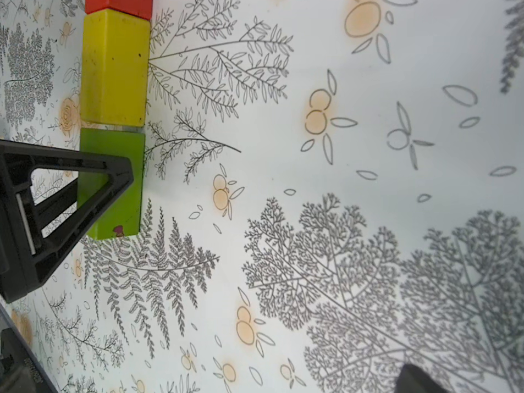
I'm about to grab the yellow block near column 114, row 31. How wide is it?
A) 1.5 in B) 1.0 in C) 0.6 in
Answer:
A) 1.5 in
